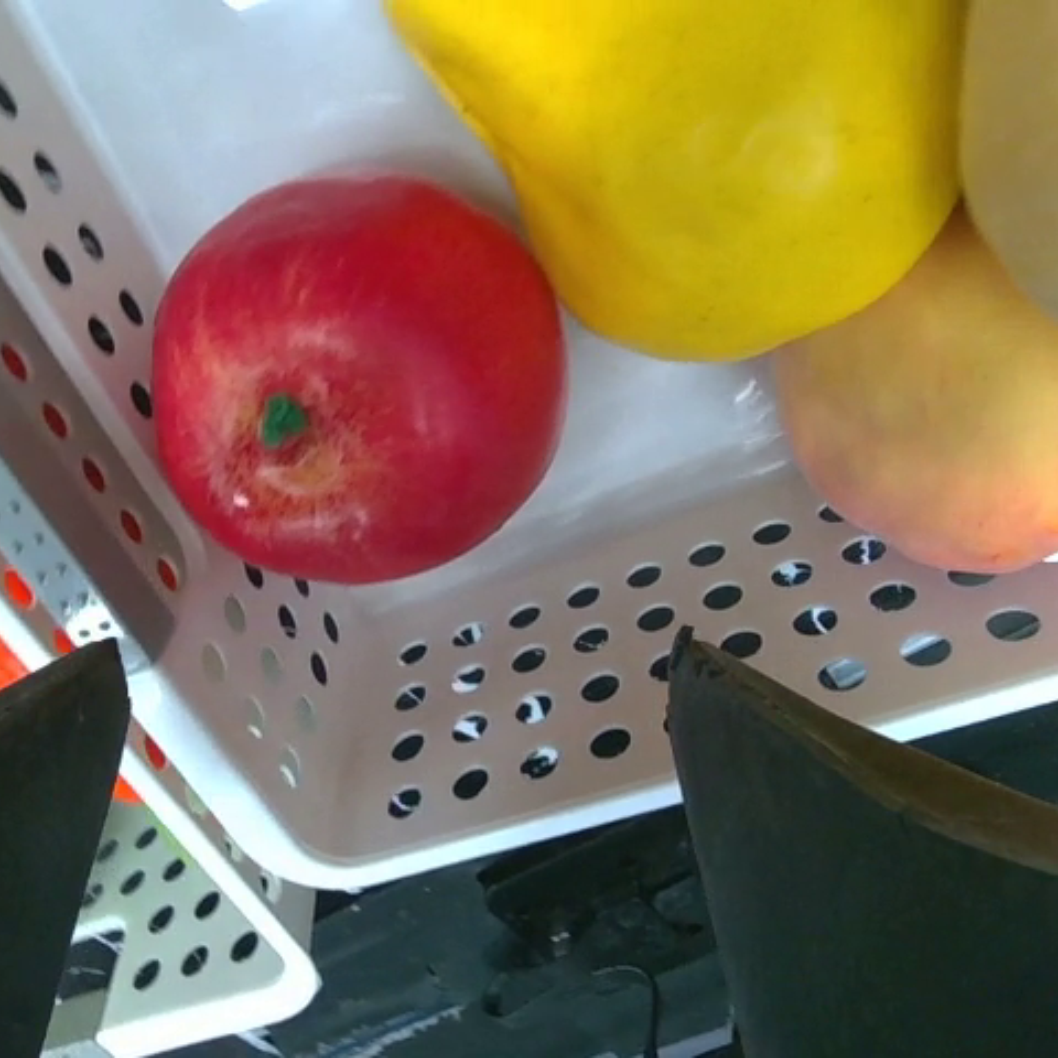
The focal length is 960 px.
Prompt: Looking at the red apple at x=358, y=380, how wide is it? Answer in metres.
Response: 0.070 m

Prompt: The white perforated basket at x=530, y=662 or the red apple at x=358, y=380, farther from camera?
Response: the white perforated basket

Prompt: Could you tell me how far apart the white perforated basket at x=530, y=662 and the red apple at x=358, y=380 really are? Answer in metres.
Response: 0.096 m

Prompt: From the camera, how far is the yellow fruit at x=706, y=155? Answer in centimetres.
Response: 12.7 cm

